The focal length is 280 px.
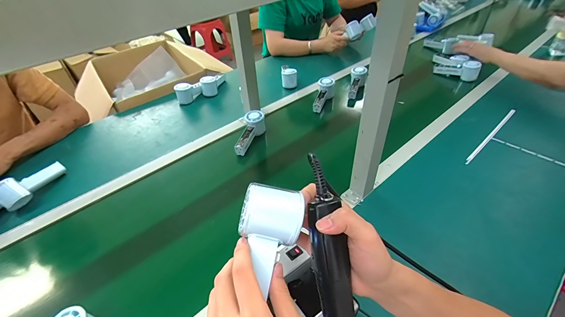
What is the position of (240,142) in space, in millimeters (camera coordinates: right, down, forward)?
(-115, -44, 769)

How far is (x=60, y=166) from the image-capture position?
0.740 meters

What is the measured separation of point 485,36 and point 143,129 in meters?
1.366

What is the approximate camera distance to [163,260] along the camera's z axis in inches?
23.81

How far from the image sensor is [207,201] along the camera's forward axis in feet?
2.148

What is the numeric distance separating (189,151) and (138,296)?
38.3 cm

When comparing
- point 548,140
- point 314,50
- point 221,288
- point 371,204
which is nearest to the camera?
point 221,288

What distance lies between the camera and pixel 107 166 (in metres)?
0.787

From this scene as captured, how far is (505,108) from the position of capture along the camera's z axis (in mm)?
896

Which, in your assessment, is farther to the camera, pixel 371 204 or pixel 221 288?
pixel 371 204

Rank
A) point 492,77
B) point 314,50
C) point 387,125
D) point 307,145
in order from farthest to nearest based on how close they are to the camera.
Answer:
1. point 307,145
2. point 314,50
3. point 492,77
4. point 387,125

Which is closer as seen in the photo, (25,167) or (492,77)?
(25,167)

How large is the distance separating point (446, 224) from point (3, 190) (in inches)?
39.00

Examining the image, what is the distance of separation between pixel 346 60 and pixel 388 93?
834 millimetres

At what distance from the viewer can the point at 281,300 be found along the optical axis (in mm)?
261

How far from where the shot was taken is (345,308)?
0.293 meters

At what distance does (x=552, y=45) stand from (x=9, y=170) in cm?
196.8

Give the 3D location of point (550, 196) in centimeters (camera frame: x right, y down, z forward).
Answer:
(59.3, 8.4, 61.4)

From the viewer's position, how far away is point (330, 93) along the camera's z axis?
0.965 metres

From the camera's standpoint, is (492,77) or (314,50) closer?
(492,77)

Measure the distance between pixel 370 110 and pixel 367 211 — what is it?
230 millimetres

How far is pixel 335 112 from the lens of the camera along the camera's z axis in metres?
1.021

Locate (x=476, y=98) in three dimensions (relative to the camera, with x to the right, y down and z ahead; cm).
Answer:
(69.3, -21.6, 99.0)
